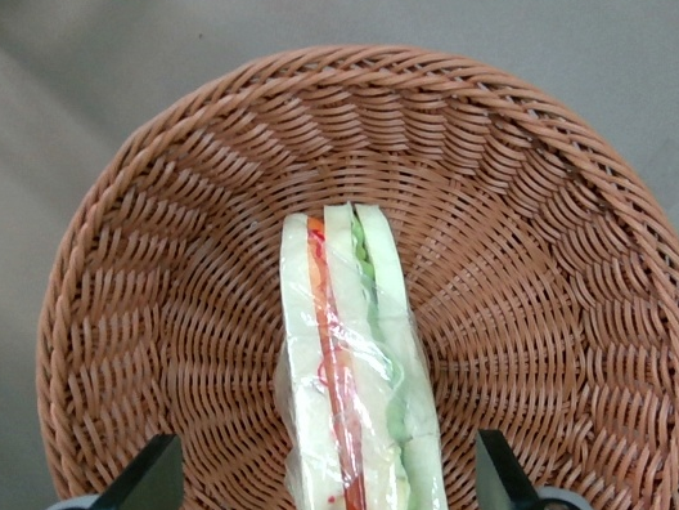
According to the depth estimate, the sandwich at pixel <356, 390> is 17.5 cm from the camera.
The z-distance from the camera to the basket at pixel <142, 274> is 25.4 cm.
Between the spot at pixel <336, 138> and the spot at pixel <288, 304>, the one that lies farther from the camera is the spot at pixel <336, 138>.
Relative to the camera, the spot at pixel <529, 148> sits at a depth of 20.9 cm.
